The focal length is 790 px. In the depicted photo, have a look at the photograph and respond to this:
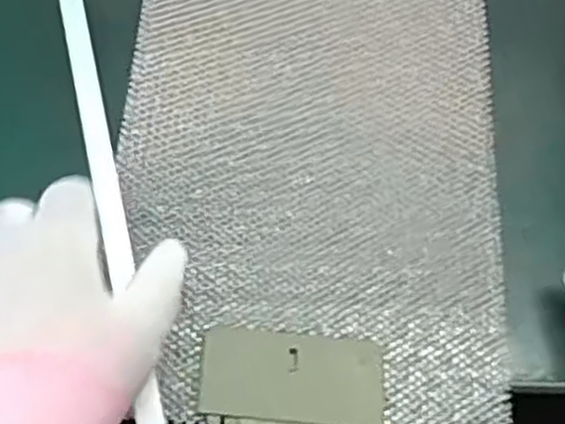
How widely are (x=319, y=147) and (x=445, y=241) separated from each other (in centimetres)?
8.3

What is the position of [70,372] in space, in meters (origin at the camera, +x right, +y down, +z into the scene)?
(-0.079, 0.060, 0.293)

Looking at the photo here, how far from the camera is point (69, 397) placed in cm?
28.8

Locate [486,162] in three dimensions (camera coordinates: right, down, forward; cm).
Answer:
(10.8, -2.7, 42.8)

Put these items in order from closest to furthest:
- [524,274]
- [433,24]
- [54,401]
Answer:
[54,401] → [524,274] → [433,24]

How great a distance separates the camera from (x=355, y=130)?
437 mm

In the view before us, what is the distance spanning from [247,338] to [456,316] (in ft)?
0.336

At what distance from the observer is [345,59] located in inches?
17.96

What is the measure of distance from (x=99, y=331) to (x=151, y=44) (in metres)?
0.200

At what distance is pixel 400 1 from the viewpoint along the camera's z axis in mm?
475

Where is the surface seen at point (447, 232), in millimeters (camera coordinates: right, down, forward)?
(84, 10, 412)

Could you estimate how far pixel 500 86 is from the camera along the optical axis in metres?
0.505

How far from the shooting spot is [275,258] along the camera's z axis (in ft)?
1.331

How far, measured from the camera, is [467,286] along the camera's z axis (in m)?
0.401

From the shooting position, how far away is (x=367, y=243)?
16.19 inches

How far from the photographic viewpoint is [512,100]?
49.5 cm

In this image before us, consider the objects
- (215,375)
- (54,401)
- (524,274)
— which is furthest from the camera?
(524,274)

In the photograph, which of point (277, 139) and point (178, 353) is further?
point (277, 139)

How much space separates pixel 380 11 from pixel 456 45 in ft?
0.163

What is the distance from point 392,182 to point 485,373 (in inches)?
4.18

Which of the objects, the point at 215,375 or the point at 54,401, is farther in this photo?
the point at 215,375

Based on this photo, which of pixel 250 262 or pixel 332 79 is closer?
pixel 250 262

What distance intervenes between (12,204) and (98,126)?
0.185ft
